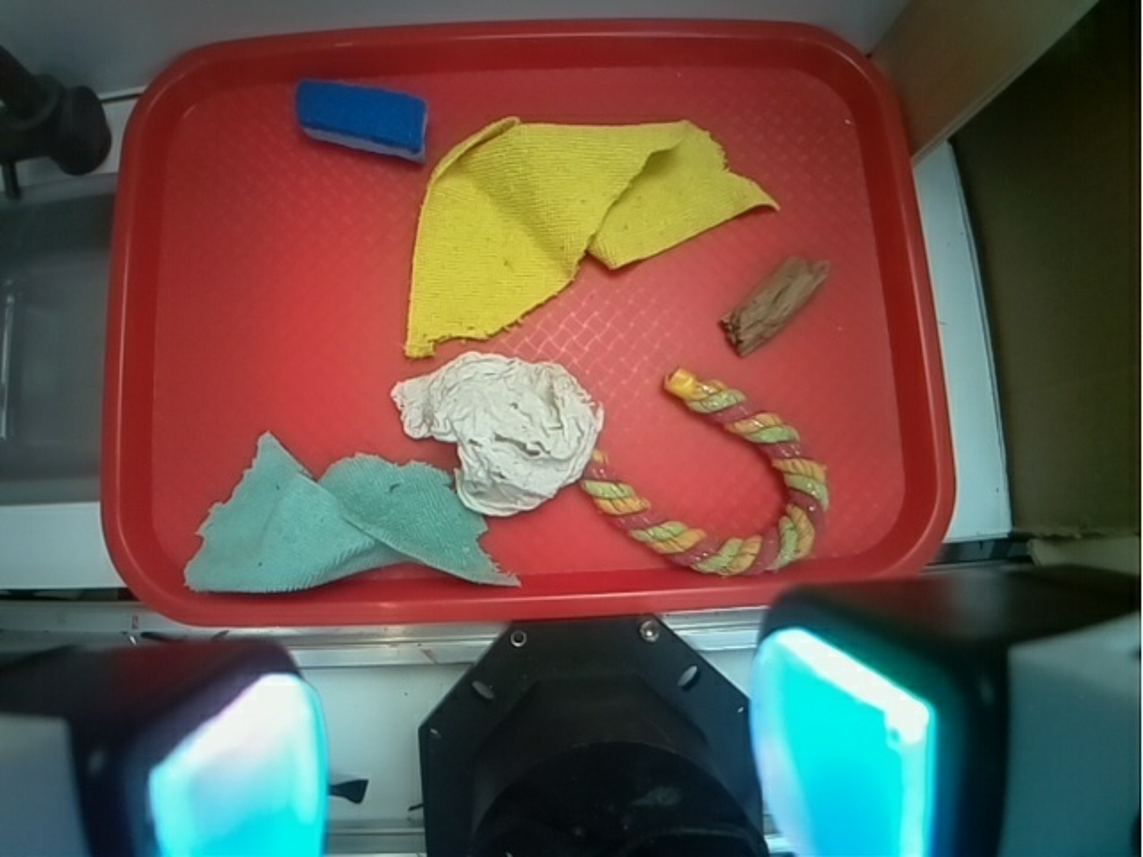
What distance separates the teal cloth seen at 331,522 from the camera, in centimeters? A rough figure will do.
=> 26 centimeters.
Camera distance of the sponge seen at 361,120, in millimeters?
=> 293 millimeters.
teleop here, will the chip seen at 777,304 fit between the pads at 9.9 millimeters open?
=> Nope.
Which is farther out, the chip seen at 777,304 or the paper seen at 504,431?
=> The chip.
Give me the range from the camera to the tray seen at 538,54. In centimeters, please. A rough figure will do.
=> 31 centimeters.
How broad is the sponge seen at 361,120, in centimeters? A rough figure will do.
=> 3 centimeters.
